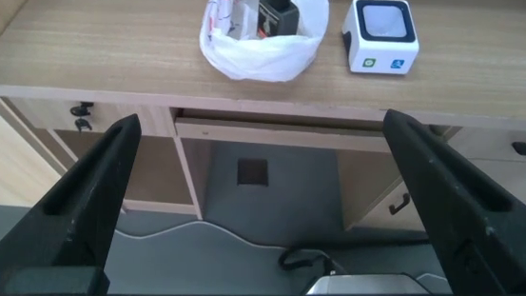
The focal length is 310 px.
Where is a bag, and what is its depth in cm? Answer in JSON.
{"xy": [270, 59], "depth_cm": 44.0}
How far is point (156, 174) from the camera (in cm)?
105.2
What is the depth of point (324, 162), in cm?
123.1
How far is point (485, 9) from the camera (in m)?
0.62
